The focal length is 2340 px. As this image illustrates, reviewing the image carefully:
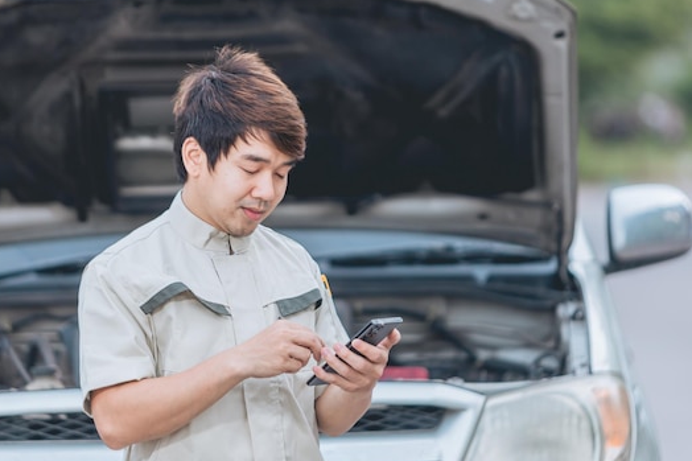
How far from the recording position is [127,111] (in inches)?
305

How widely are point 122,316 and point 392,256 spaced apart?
376 centimetres

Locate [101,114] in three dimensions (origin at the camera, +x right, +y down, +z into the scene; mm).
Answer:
(-807, -383, 7698)

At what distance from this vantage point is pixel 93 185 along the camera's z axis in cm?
781

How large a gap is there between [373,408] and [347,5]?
1769mm

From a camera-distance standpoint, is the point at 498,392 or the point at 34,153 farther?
the point at 34,153

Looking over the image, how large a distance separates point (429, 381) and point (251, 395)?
1858 millimetres

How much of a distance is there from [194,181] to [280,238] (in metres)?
0.34

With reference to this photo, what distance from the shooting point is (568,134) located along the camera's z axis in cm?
708

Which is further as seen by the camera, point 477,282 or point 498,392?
point 477,282

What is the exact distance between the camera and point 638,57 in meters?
61.6

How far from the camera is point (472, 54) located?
7.46 meters

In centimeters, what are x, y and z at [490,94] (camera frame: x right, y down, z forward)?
(47, -44, 756)

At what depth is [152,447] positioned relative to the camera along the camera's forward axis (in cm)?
402

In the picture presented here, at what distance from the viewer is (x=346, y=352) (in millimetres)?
3951

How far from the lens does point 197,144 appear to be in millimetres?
4000

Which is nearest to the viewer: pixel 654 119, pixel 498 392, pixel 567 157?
pixel 498 392

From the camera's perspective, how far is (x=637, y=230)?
703 centimetres

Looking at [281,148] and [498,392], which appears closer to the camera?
[281,148]

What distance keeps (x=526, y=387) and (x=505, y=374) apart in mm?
1196

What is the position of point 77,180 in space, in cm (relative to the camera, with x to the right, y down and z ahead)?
(-90, -17, 781)

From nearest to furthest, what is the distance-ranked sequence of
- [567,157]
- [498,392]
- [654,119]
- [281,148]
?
[281,148], [498,392], [567,157], [654,119]

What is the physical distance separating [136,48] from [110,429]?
3.74 meters
